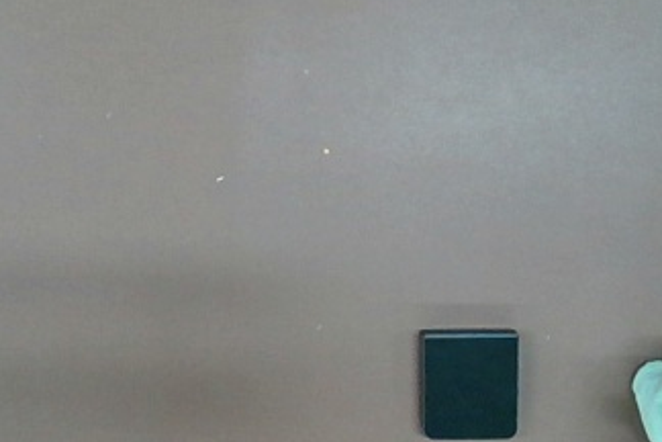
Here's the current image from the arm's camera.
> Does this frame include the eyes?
no
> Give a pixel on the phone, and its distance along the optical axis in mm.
470,383, 600 mm
